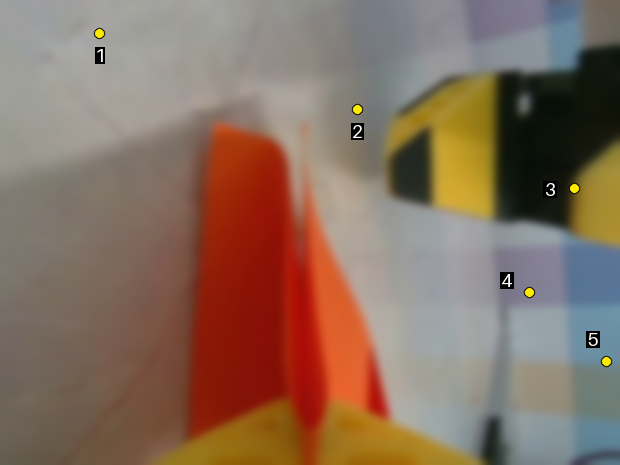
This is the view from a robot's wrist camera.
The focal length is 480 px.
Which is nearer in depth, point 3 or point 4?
point 3
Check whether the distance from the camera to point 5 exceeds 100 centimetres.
No
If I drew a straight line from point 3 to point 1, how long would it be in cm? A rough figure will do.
11
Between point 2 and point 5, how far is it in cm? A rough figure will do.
61
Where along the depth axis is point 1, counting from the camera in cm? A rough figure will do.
9
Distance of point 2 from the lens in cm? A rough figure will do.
21
